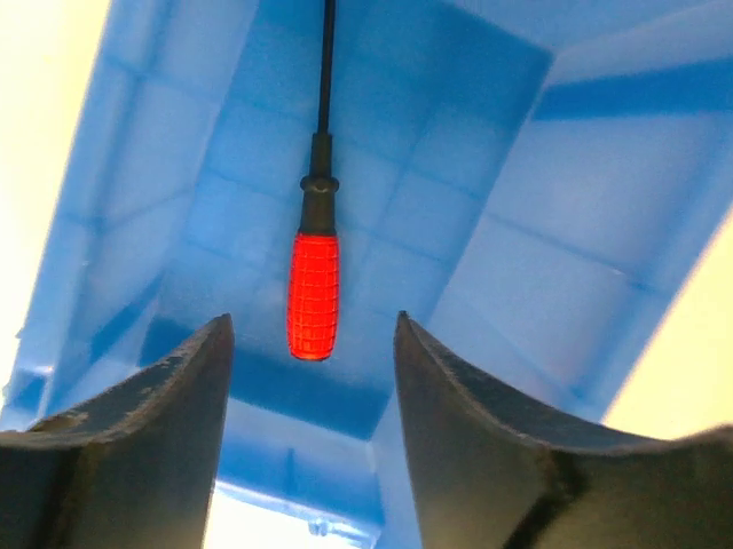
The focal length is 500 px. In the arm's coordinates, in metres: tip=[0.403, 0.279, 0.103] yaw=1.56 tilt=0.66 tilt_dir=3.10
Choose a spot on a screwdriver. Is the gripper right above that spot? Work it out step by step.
Screwdriver: at (313, 292)
Where the gripper would land: (309, 279)
Gap right in the image ≈ 0.002 m
Gap up in the image ≈ -0.005 m
Image right, in the arm's axes = (cos(yaw), sin(yaw)) = (cos(1.56), sin(1.56)) = (0.011, 1.000)
Image up, in the arm's axes = (-sin(yaw), cos(yaw)) = (-1.000, 0.011)
Move = gap right * image right + gap up * image up = 0.002 * (0.011, 1.000) + (-0.005) * (-1.000, 0.011) = (0.005, 0.002) m
Goal = tip + move = (0.403, 0.279) + (0.005, 0.002) = (0.408, 0.281) m
Length of the move = sqrt(0.005^2 + 0.002^2) = 0.005 m
Lined up (within 0.02 m)? 0.005 < 0.02, so yes
